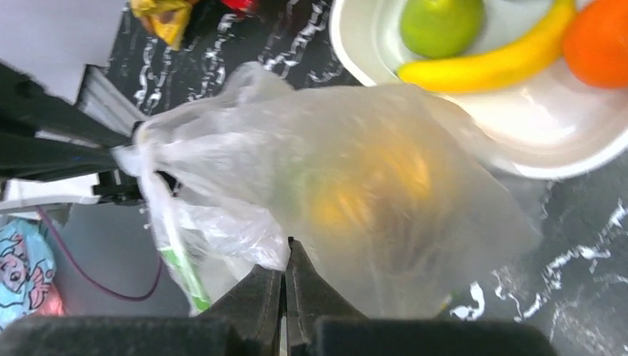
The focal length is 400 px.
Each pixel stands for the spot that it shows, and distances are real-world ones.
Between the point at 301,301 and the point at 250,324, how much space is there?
0.65 inches

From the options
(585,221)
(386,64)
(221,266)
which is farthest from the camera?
(386,64)

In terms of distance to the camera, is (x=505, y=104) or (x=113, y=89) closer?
(x=505, y=104)

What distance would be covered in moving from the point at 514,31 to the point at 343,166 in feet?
0.982

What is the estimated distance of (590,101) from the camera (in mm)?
356

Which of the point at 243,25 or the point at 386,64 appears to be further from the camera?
the point at 243,25

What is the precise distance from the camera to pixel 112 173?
503 mm

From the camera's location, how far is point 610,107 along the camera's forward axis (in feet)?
1.131

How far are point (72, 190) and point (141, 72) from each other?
11.32 inches

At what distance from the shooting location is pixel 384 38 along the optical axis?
1.456ft

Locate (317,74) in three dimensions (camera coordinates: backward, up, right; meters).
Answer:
(-0.498, 0.128, 0.004)

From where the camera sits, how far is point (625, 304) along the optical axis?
349 millimetres

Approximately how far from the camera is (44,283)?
2.608 feet

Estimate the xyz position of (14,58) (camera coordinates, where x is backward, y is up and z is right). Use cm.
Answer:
(-65.1, 20.6, -51.6)

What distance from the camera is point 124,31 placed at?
2.292 ft

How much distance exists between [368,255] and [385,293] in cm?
1.9

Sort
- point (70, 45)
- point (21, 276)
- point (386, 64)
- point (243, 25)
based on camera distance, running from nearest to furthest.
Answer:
point (386, 64), point (243, 25), point (70, 45), point (21, 276)

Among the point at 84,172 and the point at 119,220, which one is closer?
the point at 84,172

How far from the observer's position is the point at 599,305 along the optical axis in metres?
0.358

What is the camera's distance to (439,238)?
0.190 meters

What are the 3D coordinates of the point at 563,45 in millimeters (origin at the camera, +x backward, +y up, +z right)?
(-342, 109, 205)

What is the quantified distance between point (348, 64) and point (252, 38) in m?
0.216

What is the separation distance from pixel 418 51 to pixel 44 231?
888 mm
